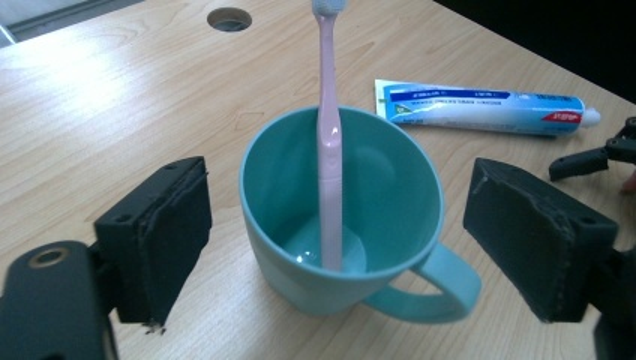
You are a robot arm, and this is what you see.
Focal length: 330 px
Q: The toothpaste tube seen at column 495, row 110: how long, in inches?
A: 8.2 inches
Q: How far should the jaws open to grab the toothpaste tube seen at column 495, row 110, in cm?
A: 3.7 centimeters
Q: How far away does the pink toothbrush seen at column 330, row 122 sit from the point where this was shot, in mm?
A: 153 millimeters
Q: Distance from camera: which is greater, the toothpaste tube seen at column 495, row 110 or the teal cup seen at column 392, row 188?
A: The toothpaste tube
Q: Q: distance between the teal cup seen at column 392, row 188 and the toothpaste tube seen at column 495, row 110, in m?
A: 0.178 meters
